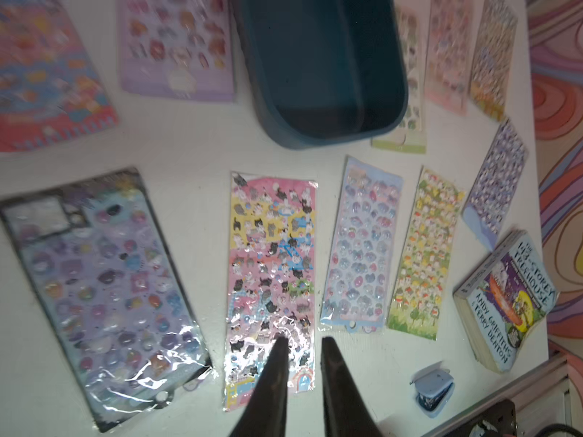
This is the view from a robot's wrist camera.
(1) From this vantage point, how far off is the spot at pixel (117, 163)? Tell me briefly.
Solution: The camera is separated from the spot at pixel (117, 163) by 8.6 inches.
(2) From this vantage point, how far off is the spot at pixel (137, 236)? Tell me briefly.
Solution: The camera is separated from the spot at pixel (137, 236) by 8.8 inches.
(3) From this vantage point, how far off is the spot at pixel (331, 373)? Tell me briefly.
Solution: The camera is separated from the spot at pixel (331, 373) by 2.9 inches.
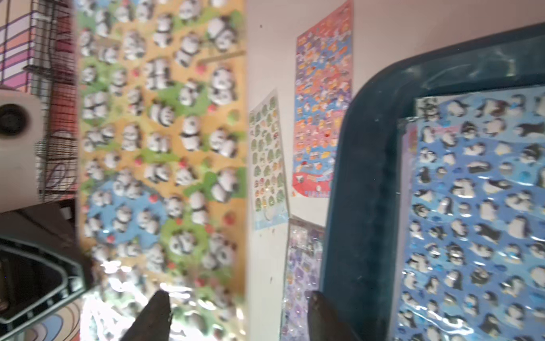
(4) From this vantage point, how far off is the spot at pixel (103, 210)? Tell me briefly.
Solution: The camera is separated from the spot at pixel (103, 210) by 5.0 inches.
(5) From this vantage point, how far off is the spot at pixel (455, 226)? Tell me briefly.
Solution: The camera is separated from the spot at pixel (455, 226) by 8.6 inches.
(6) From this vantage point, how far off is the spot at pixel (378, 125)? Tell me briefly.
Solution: The camera is separated from the spot at pixel (378, 125) by 9.7 inches.
